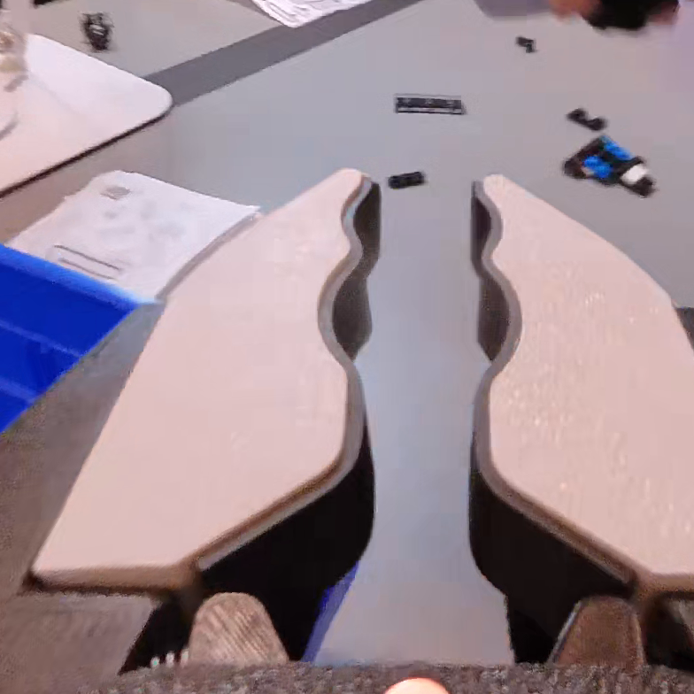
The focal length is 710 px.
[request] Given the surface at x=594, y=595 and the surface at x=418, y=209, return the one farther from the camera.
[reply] the surface at x=418, y=209
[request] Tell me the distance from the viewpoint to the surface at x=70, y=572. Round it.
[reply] 7 cm
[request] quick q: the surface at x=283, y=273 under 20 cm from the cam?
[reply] yep
